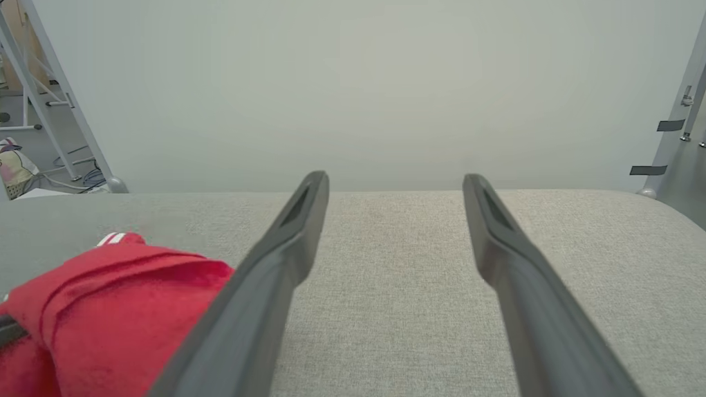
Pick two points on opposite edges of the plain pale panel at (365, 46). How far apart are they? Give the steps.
Real size ≈ 115.8 cm
Opposite edges: (54, 46), (692, 46)
Size in the image = 692 − 54 = 638 px
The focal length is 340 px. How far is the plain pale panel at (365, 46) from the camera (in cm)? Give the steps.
Distance from the camera = focal length × real size / size in the image = 340 × 115.8 / 638 = 61.7 cm
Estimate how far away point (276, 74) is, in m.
0.623
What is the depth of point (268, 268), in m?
0.074
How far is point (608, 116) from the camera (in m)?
0.598
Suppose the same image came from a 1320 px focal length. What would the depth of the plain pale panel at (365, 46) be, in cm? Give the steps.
Distance from the camera = focal length × real size / size in the image = 1320 × 115.8 / 638 = 239.6 cm
